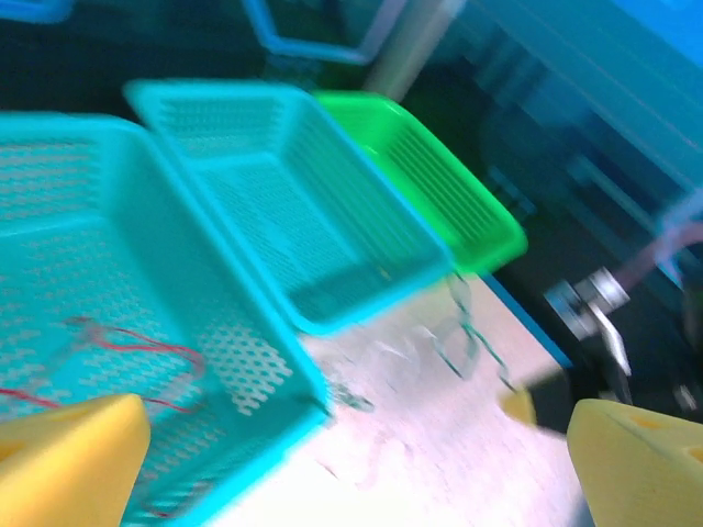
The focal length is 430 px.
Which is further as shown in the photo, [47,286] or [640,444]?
[47,286]

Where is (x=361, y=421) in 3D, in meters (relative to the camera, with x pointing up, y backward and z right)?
(-0.169, -0.456, 0.011)

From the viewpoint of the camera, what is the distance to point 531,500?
1.624 ft

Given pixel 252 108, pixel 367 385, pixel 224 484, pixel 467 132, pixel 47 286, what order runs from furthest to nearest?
pixel 467 132, pixel 252 108, pixel 367 385, pixel 47 286, pixel 224 484

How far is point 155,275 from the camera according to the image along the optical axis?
0.424 meters

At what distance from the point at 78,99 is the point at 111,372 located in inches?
12.29

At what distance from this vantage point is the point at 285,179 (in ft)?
2.109

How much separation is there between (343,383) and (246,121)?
0.375 metres

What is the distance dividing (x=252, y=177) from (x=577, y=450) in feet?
1.893

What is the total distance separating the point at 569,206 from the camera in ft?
2.218

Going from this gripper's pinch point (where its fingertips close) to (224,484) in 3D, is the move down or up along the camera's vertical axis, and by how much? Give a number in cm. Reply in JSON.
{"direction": "down", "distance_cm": 10.0}

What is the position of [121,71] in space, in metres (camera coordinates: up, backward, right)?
(0.216, -0.478, -0.260)

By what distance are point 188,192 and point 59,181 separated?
12.7 cm

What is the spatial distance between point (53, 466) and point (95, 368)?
1.122ft

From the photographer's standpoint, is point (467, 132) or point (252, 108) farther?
point (467, 132)

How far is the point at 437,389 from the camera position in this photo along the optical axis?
53.6 centimetres

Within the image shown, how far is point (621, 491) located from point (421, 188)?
759mm

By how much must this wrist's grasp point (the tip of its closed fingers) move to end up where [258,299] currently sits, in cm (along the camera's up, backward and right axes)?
(0.4, -26.5, -7.9)

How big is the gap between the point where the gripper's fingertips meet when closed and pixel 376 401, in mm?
406

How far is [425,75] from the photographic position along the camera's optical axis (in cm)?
77.6

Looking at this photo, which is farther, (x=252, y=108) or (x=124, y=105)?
(x=252, y=108)

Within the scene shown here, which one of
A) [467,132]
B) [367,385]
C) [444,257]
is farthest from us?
[467,132]

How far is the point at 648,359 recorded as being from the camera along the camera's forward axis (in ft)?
2.164

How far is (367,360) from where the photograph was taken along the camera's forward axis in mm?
510

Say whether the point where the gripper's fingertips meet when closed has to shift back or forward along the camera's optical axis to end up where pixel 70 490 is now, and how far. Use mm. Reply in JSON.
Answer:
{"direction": "back", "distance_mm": 22}

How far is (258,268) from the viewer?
0.380 meters

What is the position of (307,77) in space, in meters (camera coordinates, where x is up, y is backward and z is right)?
(0.297, -0.682, -0.071)
